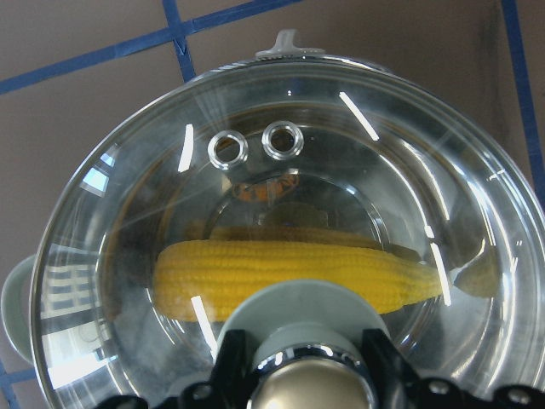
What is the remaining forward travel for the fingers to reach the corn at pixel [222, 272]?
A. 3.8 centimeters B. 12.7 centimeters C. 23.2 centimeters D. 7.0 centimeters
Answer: D
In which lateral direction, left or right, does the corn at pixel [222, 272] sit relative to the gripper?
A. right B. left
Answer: B
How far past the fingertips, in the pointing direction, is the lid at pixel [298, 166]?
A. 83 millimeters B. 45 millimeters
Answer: A
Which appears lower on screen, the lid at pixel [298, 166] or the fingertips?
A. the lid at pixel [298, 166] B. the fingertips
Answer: B
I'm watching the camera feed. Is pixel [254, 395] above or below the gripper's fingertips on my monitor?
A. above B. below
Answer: B
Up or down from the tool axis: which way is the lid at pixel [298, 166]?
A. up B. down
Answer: A
